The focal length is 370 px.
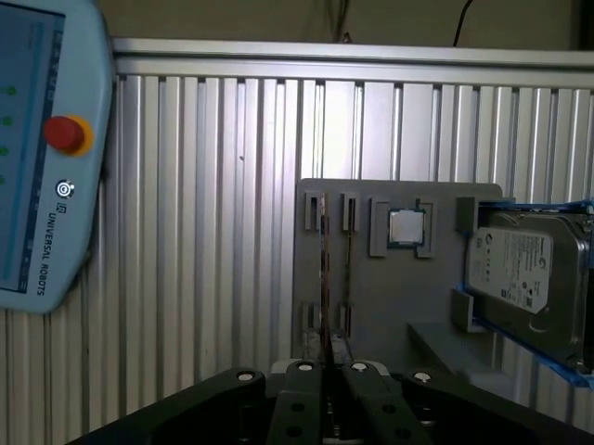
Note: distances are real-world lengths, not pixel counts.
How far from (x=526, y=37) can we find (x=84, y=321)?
1.835ft

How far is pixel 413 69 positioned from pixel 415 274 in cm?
20.6

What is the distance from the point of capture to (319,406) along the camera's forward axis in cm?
8.9

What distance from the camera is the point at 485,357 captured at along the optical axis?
37.7 centimetres

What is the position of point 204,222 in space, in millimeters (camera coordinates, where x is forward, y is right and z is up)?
(373, -94, 4)

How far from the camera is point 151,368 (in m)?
0.38

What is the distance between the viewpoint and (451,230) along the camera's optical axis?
1.201 ft

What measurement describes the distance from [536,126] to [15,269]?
20.84 inches

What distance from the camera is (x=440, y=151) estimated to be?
0.37m

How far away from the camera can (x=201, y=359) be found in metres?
0.38

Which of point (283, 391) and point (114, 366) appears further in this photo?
point (114, 366)

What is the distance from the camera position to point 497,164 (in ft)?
1.21

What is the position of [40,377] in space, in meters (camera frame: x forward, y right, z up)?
(0.385, -0.273, -0.161)

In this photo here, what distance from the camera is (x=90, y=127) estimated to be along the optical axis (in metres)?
0.33

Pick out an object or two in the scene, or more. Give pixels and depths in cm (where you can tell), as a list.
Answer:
- ram (322,269)
- light blue teach pendant (37,158): 33.6 cm
- grey fixture (371,307): 37.2 cm

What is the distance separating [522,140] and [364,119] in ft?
0.53

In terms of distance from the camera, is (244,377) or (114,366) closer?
(244,377)

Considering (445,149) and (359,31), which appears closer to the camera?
(445,149)
